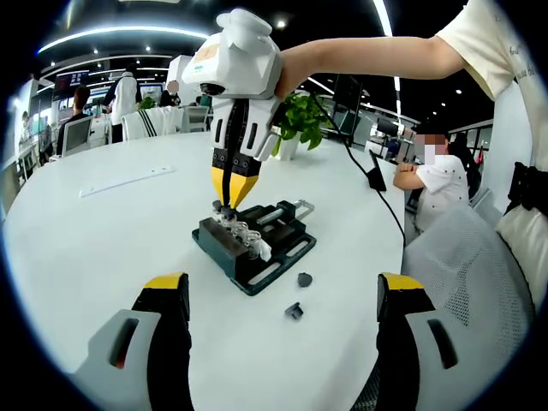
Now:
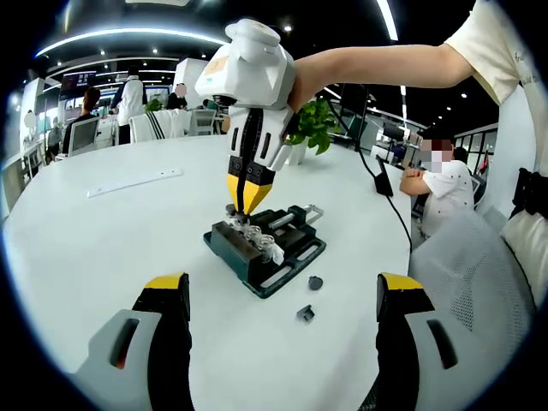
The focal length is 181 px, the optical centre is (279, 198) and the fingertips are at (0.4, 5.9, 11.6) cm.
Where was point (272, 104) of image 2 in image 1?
[260, 93]
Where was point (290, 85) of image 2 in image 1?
[278, 74]
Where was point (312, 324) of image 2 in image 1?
[301, 322]
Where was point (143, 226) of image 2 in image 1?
[134, 225]
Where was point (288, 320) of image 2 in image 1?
[276, 318]
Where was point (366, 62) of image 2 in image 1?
[353, 52]
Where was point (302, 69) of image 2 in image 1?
[289, 59]
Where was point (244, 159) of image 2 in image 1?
[229, 151]
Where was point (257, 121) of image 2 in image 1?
[242, 111]
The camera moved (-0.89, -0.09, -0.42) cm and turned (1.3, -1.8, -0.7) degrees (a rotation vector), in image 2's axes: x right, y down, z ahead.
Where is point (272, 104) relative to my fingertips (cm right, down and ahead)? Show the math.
Match in image 1: (260, 93)
Lens distortion: too large to triangulate
Depth ≈ 14.5 cm
Right of the camera ≈ -0.6 cm
Down from the camera ≈ -8.3 cm
From the fingertips = (right, down, depth) - fingertips = (-0.6, -8.3, 14.5) - (0.4, 5.9, 11.6) = (-1.0, -14.2, 2.9) cm
Would closing now pinch that exact spot? no
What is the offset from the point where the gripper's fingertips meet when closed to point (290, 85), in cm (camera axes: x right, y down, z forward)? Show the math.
Match in image 1: (278, 74)
Lens distortion: too large to triangulate
Depth ≈ 14.5 cm
Right of the camera ≈ 1.0 cm
Down from the camera ≈ -10.5 cm
From the fingertips = (right, down, depth) - fingertips = (1.0, -10.5, 14.5) - (0.4, 5.9, 11.6) = (0.6, -16.4, 2.9) cm
Would closing now pinch that exact spot? no
